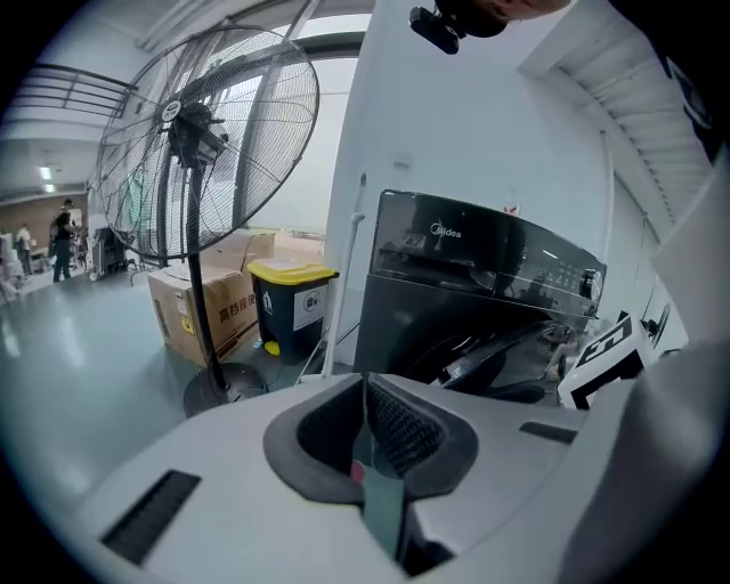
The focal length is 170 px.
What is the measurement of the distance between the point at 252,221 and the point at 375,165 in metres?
1.22

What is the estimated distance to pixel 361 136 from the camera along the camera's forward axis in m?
0.84

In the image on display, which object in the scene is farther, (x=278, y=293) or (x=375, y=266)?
(x=278, y=293)

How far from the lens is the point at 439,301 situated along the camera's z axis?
0.27 metres

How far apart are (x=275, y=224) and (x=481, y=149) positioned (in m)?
1.66

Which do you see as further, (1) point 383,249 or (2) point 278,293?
(2) point 278,293

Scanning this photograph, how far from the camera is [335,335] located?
2.089 ft

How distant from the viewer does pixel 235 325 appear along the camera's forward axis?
3.105 ft

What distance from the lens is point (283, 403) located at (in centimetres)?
6.7

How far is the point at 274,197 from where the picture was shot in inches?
51.70

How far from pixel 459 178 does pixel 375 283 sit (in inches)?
39.97

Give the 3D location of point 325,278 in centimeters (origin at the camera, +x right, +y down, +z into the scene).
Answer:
(-21.4, -5.0, 96.2)

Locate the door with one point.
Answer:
(491, 355)

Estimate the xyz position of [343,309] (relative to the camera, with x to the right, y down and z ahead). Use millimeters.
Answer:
(-111, 124, 960)

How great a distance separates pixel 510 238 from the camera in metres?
0.22

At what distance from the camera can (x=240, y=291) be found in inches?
37.19

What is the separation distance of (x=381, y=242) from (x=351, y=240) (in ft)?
0.77

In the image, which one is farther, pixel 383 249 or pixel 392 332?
pixel 392 332
